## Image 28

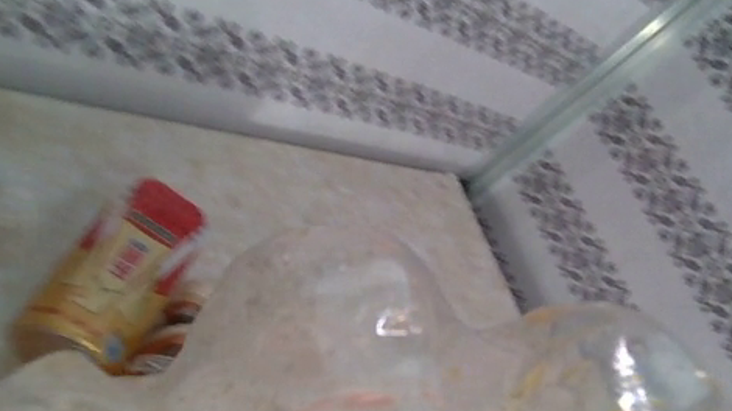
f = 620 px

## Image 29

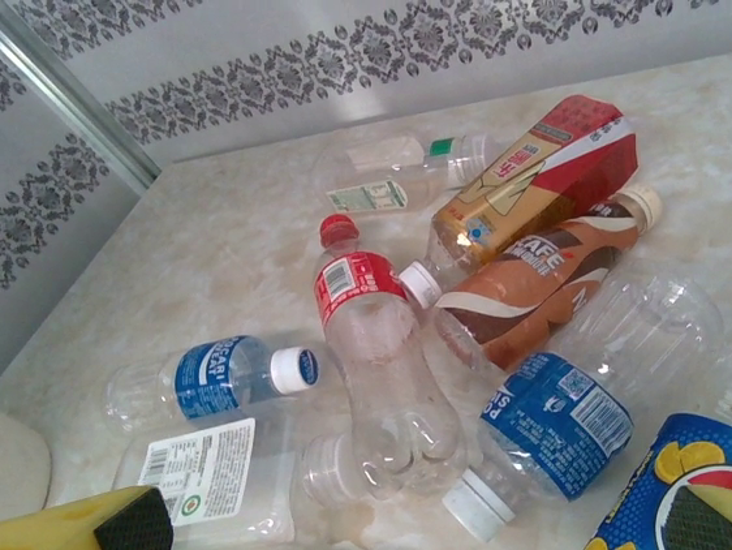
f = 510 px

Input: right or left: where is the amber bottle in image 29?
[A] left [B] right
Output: [B]
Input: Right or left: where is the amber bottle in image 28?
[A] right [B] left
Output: [B]
